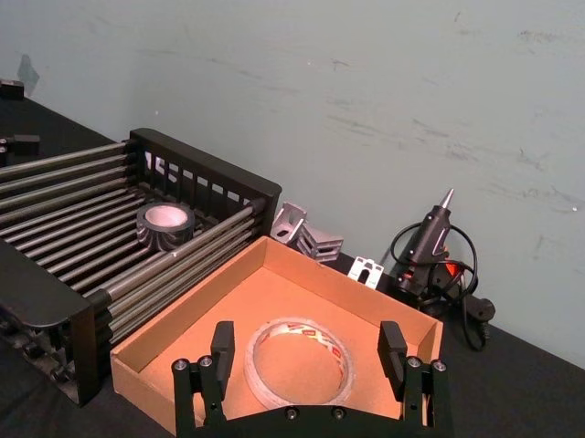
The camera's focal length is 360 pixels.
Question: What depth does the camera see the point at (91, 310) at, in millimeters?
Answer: 209 mm

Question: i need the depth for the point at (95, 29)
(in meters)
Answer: 0.565 m

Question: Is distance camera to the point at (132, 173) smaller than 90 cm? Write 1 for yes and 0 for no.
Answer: 1

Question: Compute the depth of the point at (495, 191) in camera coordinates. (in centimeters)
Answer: 37.3 cm

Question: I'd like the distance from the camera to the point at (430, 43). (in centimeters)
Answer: 35.4 cm

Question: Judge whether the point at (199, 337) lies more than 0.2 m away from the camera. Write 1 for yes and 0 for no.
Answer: 1

